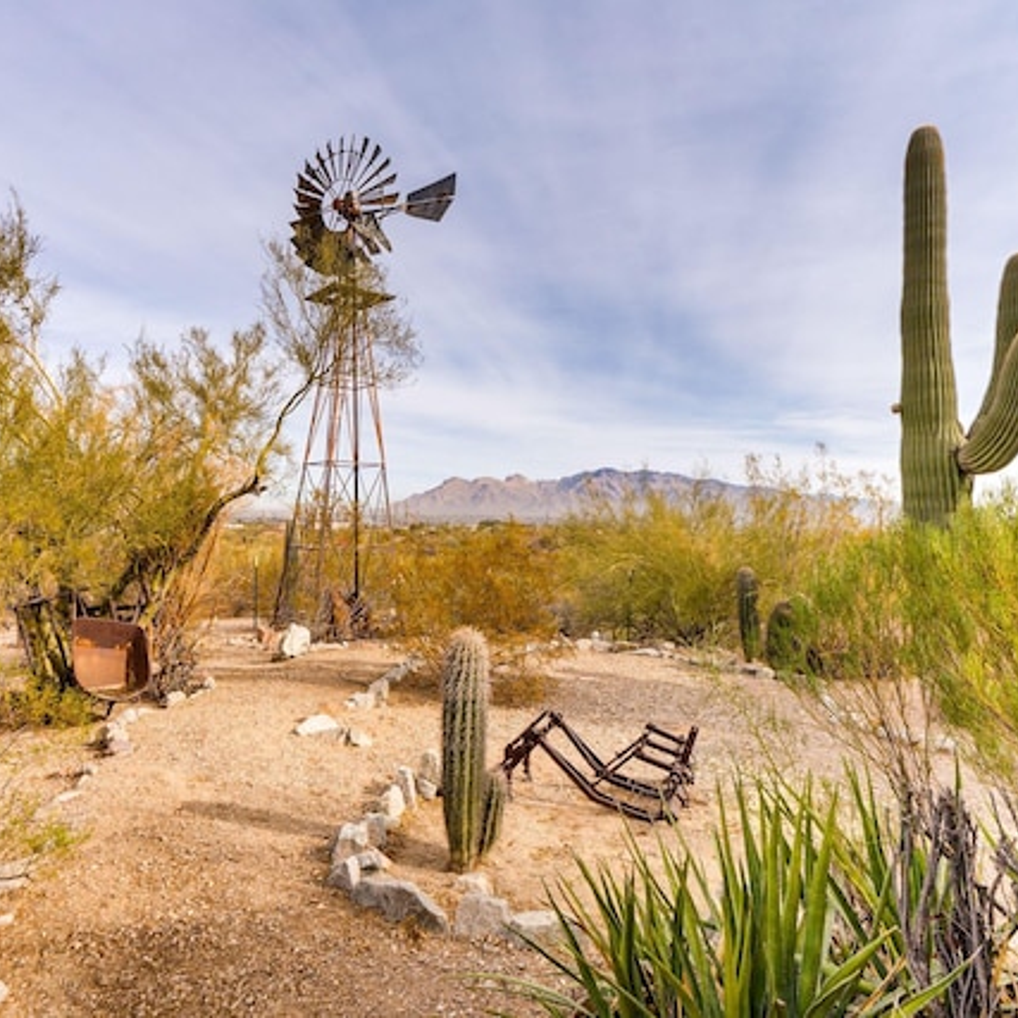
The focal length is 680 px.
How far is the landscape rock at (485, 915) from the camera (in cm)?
323.2
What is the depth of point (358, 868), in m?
3.646
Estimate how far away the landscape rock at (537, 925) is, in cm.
319.5
